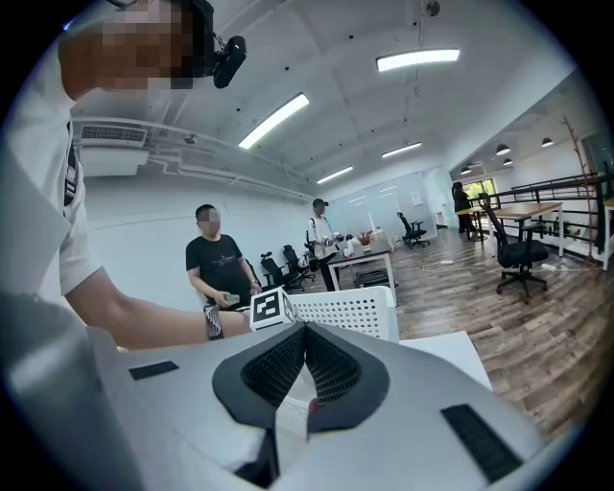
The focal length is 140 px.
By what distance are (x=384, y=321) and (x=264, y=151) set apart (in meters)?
4.093

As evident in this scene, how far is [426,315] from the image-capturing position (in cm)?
121.8

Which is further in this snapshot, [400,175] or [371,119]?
[400,175]

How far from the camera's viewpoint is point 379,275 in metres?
2.336

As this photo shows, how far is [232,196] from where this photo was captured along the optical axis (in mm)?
2951

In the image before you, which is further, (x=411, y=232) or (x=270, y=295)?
(x=411, y=232)

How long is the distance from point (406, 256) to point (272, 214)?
12.320 ft

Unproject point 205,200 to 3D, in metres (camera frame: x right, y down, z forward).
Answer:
(-1.976, -0.907, 2.410)

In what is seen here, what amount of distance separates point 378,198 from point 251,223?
13.661 ft

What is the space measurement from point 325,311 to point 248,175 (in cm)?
379.2

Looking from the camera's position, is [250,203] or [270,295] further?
[250,203]

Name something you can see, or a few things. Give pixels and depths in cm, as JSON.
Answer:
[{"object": "basket", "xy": [355, 308], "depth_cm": 29.0}]

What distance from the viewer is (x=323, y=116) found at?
2521 mm

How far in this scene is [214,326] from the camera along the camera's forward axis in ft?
0.735

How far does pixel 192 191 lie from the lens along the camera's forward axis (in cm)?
219.2

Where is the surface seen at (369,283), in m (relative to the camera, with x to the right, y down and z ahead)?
(0.999, 0.577, 2.193)

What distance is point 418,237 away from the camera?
3.755m

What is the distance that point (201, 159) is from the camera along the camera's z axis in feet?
7.267
